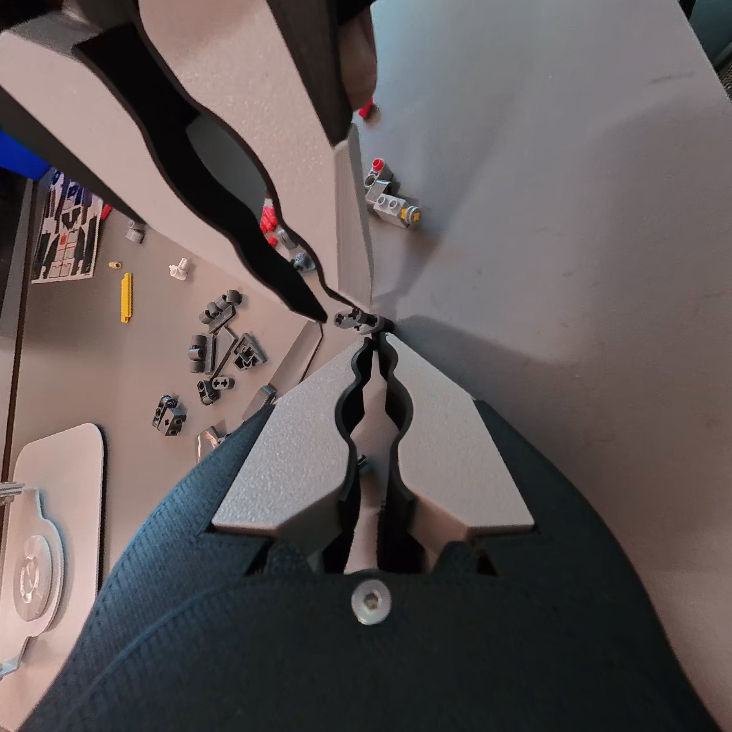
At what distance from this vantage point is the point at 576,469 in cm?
11.0

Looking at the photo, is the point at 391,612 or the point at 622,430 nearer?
the point at 391,612

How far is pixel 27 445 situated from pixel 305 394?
15.44 inches

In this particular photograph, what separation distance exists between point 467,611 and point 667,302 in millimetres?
118

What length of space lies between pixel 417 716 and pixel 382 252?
0.160 m

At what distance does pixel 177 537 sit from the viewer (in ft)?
0.202

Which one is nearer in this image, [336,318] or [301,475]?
[301,475]

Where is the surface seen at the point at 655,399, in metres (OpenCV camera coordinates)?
(0.093, 0.011, 0.103)

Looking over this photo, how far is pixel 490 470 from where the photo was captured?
73 millimetres

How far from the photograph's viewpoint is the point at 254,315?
7.97 inches

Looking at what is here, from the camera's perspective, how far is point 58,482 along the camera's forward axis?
0.285 m

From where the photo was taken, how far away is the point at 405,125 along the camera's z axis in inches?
6.67

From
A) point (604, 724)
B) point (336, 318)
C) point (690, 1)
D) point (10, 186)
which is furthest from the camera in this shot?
point (690, 1)

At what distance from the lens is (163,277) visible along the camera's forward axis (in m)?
0.261

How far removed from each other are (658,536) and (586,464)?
27 millimetres

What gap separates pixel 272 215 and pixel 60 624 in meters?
0.338

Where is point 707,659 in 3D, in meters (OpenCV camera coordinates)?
(0.096, 0.082, 0.088)

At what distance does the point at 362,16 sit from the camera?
3.29 inches

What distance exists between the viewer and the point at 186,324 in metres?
0.236

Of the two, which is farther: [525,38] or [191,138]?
[525,38]

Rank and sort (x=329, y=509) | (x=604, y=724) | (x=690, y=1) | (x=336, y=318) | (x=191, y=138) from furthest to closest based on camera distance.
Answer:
(x=690, y=1) → (x=336, y=318) → (x=191, y=138) → (x=329, y=509) → (x=604, y=724)

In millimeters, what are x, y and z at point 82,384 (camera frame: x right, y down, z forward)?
(-253, 16, 300)
